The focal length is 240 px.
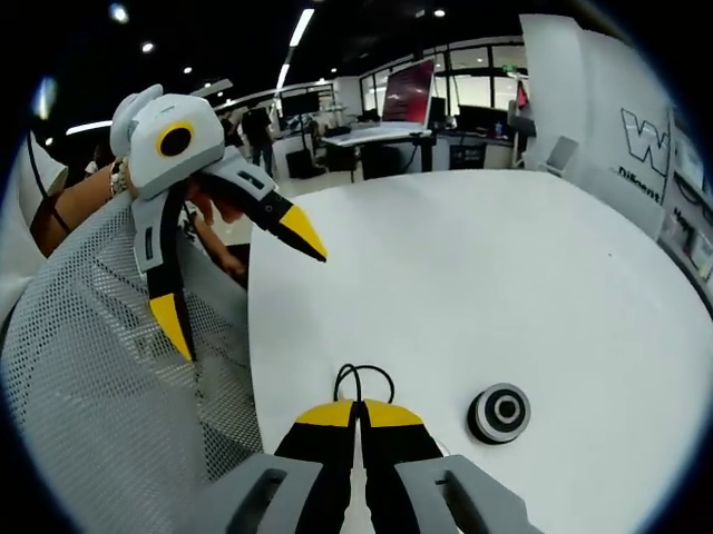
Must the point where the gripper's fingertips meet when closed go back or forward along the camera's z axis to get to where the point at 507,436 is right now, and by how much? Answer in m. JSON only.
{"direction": "back", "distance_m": 0.025}

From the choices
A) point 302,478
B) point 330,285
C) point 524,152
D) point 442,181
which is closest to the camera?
point 302,478

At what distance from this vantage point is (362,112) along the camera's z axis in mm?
4137

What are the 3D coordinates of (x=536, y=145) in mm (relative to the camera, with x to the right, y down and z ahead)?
(1635, -1290, 1425)

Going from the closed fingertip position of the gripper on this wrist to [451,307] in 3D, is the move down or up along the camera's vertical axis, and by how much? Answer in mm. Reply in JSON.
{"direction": "up", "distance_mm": 40}

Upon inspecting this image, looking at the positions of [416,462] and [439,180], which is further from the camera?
[439,180]

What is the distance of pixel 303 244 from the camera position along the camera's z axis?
0.174 m

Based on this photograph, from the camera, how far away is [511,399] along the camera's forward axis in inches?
4.59

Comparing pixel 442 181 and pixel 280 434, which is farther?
pixel 442 181

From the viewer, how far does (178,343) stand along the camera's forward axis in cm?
11.6

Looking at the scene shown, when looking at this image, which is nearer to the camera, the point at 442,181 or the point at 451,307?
the point at 451,307

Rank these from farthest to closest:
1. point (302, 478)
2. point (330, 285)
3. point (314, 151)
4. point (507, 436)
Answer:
point (314, 151) → point (330, 285) → point (507, 436) → point (302, 478)

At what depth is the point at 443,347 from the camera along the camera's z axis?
0.179m

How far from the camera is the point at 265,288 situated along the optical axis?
0.844 ft

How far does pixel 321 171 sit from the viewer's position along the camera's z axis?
3.469m

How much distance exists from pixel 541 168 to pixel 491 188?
180.1cm

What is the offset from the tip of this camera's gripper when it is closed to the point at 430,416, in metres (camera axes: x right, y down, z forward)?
(0.044, 0.029, 0.012)

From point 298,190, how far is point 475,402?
126.35 inches

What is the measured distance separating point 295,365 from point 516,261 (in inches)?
11.10

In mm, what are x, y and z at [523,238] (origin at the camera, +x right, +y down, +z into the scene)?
(254, -71, 298)

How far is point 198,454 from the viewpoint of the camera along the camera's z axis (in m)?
0.105

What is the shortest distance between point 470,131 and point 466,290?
2.223 meters

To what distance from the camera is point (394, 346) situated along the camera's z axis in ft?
0.609

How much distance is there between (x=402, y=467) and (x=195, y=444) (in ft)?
0.518

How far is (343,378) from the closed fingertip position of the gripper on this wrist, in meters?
0.046

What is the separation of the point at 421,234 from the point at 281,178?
378.4 centimetres

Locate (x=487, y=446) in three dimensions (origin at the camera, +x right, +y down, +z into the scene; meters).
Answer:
(0.085, 0.108, 0.112)
